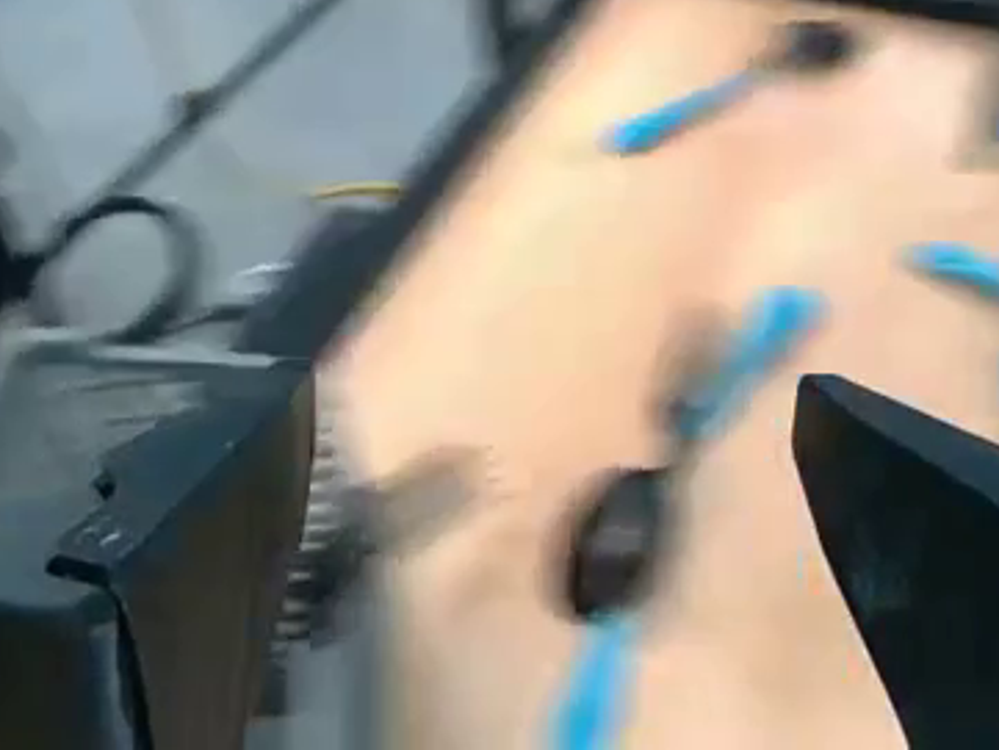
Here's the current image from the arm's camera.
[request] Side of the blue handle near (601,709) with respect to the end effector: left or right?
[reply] right
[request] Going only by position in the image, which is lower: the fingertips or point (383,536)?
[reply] point (383,536)
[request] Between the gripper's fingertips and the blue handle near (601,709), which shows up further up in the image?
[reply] the gripper's fingertips
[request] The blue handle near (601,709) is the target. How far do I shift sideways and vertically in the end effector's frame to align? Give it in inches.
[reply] right: 1.1in / down: 8.1in
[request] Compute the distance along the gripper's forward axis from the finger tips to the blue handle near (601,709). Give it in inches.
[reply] about 6.0in
